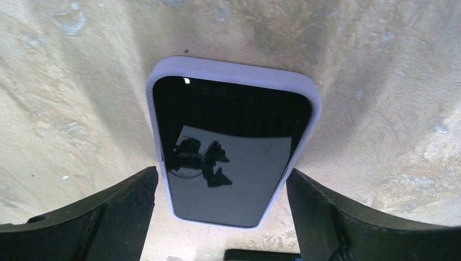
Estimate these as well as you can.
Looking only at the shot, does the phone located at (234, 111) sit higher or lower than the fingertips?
higher
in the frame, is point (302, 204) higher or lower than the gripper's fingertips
lower
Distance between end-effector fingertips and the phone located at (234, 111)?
about 2.2 inches
